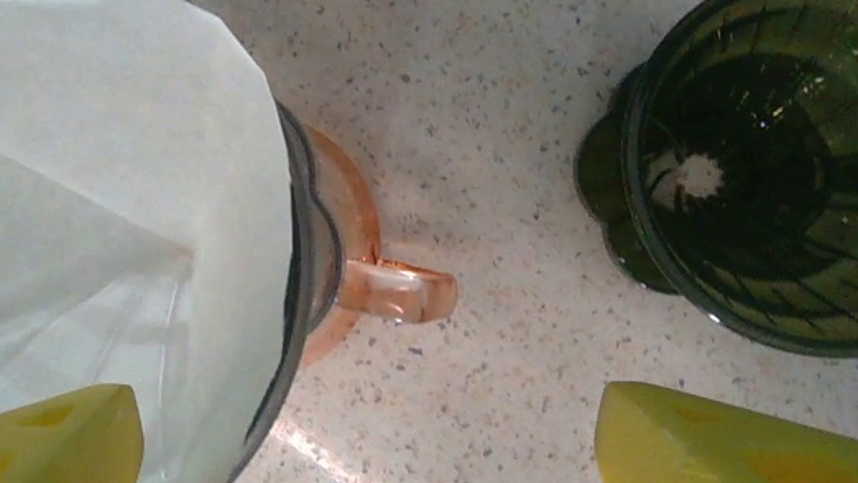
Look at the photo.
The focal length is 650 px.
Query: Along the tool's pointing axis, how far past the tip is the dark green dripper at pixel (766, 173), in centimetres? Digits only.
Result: 14.5
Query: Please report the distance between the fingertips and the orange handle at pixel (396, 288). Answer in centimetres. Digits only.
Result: 9.4
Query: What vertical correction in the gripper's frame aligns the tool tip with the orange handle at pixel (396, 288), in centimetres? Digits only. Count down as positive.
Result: 3.9
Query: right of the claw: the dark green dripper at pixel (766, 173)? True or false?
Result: true
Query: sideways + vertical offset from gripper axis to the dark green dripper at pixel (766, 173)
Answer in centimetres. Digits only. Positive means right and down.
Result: [15.0, 3.1]
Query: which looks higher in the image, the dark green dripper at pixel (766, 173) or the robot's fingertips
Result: the dark green dripper at pixel (766, 173)
